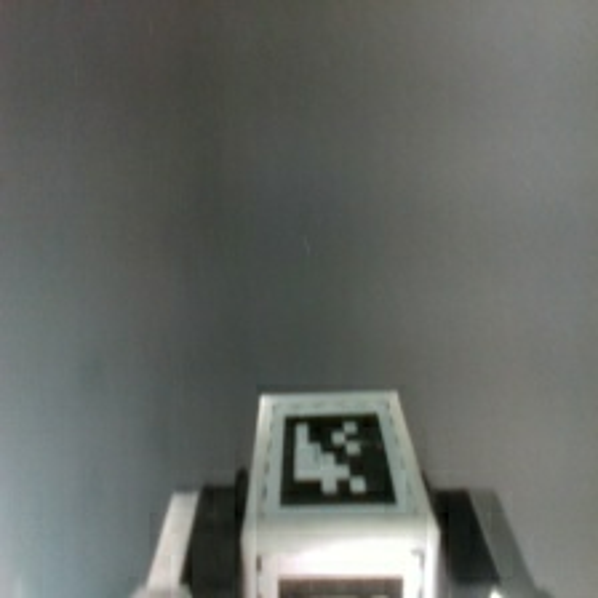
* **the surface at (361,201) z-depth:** 15.0cm.
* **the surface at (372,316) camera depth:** 15.7cm.
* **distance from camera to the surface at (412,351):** 16.0cm.
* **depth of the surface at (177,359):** 15.7cm.
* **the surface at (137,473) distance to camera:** 16.4cm.
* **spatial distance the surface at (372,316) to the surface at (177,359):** 7.3cm.
